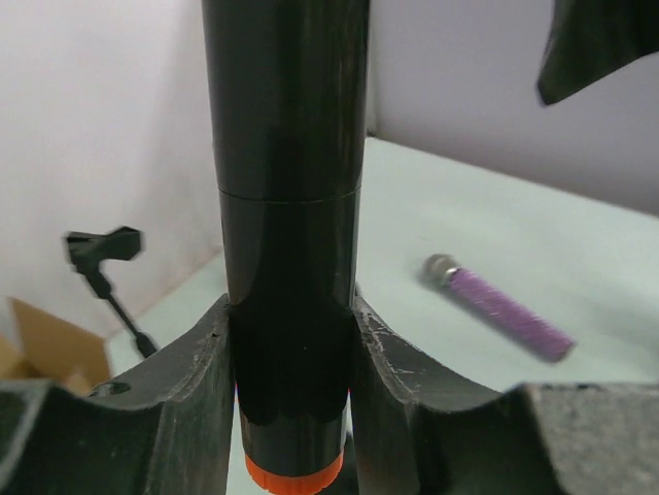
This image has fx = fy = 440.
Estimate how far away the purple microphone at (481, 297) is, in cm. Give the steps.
True size ≈ 23.2 cm
Edges: (427, 261), (566, 354)
Size in pixels = sqrt((566 - 427)^2 + (354 - 261)^2) = 167 px
Depth = focal length * true size / size in pixels = 440 * 23.2 / 167 = 61.1 cm
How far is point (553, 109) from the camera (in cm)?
82.0
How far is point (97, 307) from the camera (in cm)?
76.5
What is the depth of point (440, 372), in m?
0.082
